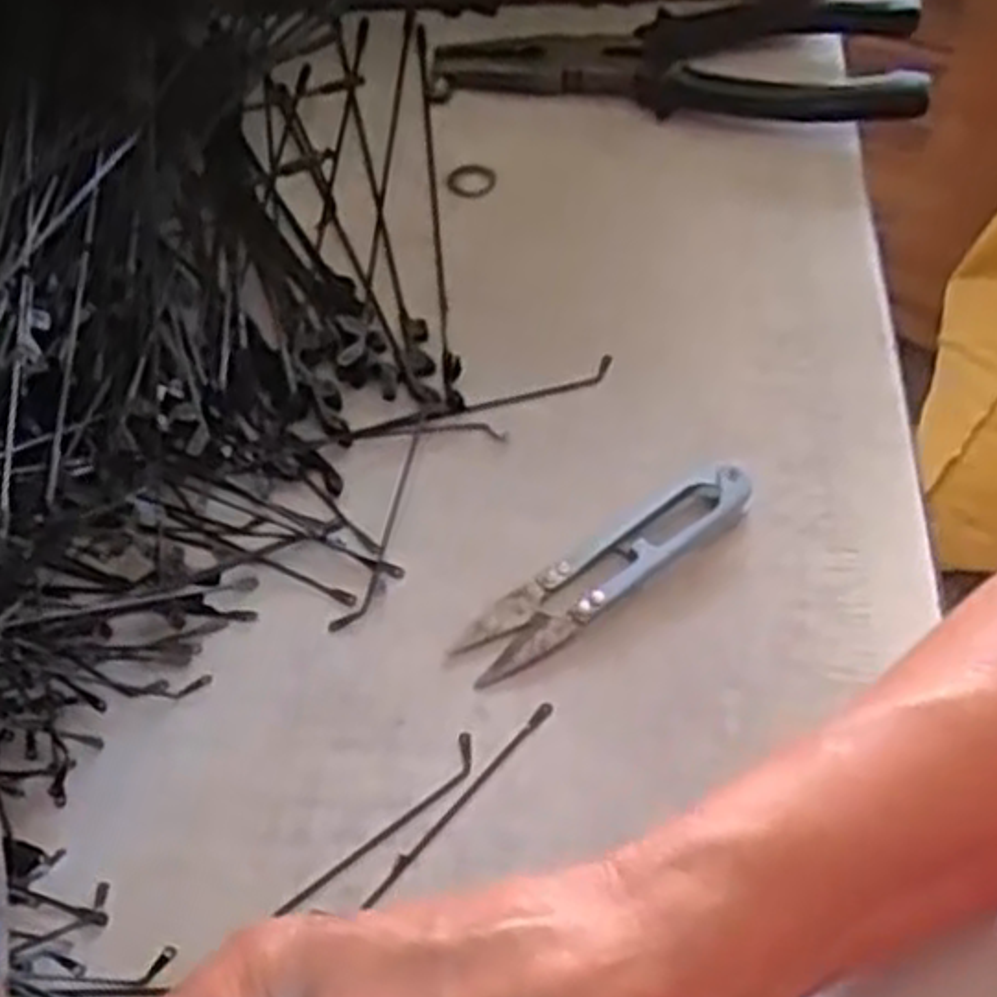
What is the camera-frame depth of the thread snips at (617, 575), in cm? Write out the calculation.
Edges: (452, 659), (745, 473)
Physical span parallel to the image plane ≈ 10.1 cm
Span in the image = √((745 - 452)² + (659 - 473)²) = 347 px
Focal length ≈ 1300 px
Depth = focal length × physical span / span in the image = 1300 × 10.1 / 347 = 37.8 cm
